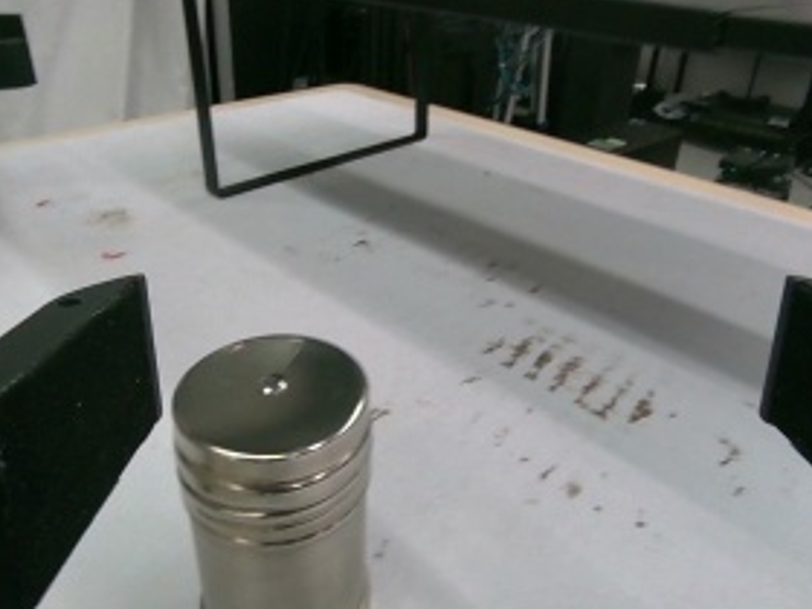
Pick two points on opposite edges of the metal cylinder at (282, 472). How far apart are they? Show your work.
True size ≈ 3.7 cm
Edges: (181, 472), (366, 472)
Size in pixels = 366 - 181 = 185 px
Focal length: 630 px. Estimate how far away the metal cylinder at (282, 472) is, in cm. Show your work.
Distance = focal length * true size / size in pixels = 630 * 3.7 / 185 = 12.6 cm
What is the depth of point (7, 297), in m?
0.302
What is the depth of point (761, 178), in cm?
150.5
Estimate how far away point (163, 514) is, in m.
0.197
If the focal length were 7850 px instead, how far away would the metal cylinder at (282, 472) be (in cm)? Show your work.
Distance = focal length * true size / size in pixels = 7850 * 3.7 / 185 = 157.0 cm
